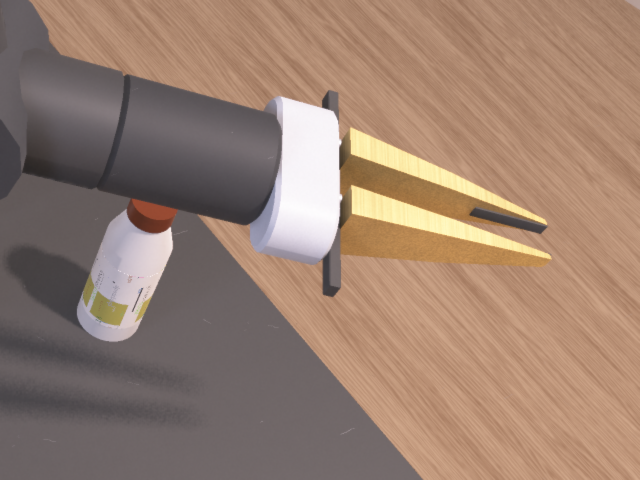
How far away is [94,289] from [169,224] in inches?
3.13

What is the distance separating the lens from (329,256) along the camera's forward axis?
59.2 cm

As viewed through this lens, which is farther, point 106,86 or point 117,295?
point 117,295

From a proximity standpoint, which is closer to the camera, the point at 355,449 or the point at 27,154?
the point at 27,154

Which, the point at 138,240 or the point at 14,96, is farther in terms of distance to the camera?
the point at 138,240

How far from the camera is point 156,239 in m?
0.79

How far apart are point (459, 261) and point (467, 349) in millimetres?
1340

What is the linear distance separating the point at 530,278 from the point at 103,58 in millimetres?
804

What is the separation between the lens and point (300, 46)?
7.565ft

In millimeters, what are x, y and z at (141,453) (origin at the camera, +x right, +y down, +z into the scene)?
(-115, 137, 810)

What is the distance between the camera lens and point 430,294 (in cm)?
201.1

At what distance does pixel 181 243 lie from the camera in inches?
36.98

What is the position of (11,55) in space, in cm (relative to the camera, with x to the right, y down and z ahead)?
(-13.4, -8.0, 54.6)

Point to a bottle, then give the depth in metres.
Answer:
(126, 271), 0.804 metres

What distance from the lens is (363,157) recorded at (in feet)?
2.02

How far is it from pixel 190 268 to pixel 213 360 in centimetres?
8.2

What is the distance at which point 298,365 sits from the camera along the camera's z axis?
90.5 cm

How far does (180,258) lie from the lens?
3.049 feet
